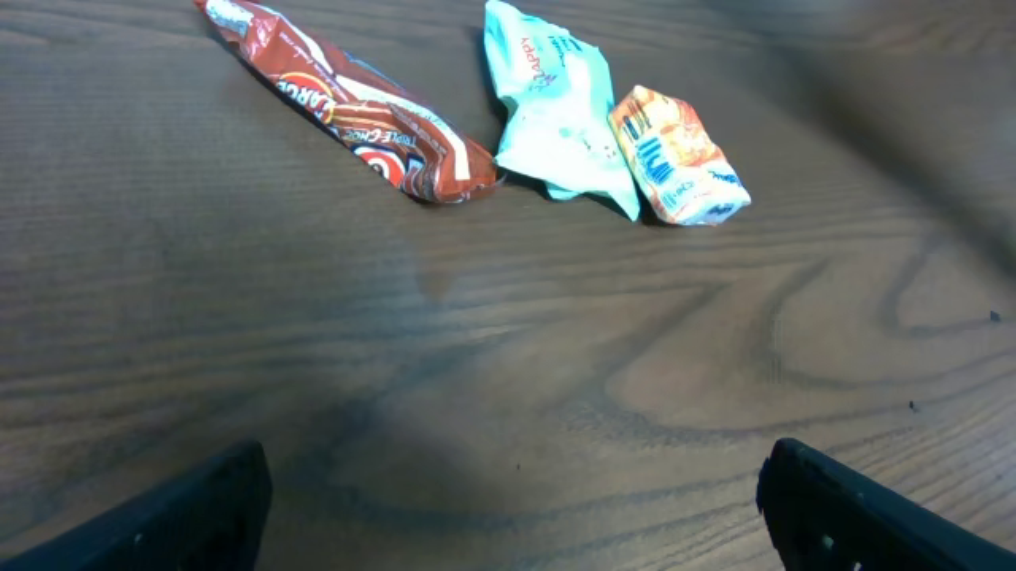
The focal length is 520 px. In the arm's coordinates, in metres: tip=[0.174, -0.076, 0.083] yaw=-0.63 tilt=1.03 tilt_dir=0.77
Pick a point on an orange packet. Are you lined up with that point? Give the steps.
Orange packet: at (677, 156)
Where the gripper would land if lowered vertically: (430, 528)
Gap right in the picture ~ 0.101 m
Gap up in the picture ~ 0.167 m
Picture right, in the arm's axes = (cos(yaw), sin(yaw)) = (cos(-0.63), sin(-0.63)) = (0.808, -0.589)
Picture up, in the arm's axes = (-sin(yaw), cos(yaw)) = (0.589, 0.808)
Move = gap right * picture right + gap up * picture up = 0.101 * (0.808, -0.589) + 0.167 * (0.589, 0.808) = (0.180, 0.075) m
New position = tip + move = (0.174, -0.076) + (0.180, 0.075) = (0.354, -0.001) m
Distance to move = sqrt(0.180**2 + 0.075**2) = 0.195 m
Lined up (within 0.02 m)? 0.195 >= 0.02, so no
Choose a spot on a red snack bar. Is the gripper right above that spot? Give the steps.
Red snack bar: at (343, 122)
Where the gripper would land if lowered vertically: (430, 528)
Gap right in the picture ~ -0.056 m
Gap up in the picture ~ 0.158 m
Picture right, in the arm's axes = (cos(yaw), sin(yaw)) = (cos(-0.63), sin(-0.63)) = (0.808, -0.589)
Picture up, in the arm's axes = (-sin(yaw), cos(yaw)) = (0.589, 0.808)
Move = gap right * picture right + gap up * picture up = -0.056 * (0.808, -0.589) + 0.158 * (0.589, 0.808) = (0.048, 0.161) m
New position = tip + move = (0.174, -0.076) + (0.048, 0.161) = (0.222, 0.085) m
Distance to move = sqrt(0.048**2 + 0.161**2) = 0.168 m
Lined up (within 0.02 m)? 0.168 >= 0.02, so no
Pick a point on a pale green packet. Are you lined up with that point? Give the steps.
Pale green packet: at (554, 97)
Where the gripper would land if lowered vertically: (430, 528)
Gap right in the picture ~ 0.040 m
Gap up in the picture ~ 0.196 m
Picture right, in the arm's axes = (cos(yaw), sin(yaw)) = (cos(-0.63), sin(-0.63)) = (0.808, -0.589)
Picture up, in the arm's axes = (-sin(yaw), cos(yaw)) = (0.589, 0.808)
Move = gap right * picture right + gap up * picture up = 0.040 * (0.808, -0.589) + 0.196 * (0.589, 0.808) = (0.148, 0.135) m
New position = tip + move = (0.174, -0.076) + (0.148, 0.135) = (0.322, 0.059) m
Distance to move = sqrt(0.148**2 + 0.135**2) = 0.200 m
Lined up (within 0.02 m)? 0.200 >= 0.02, so no
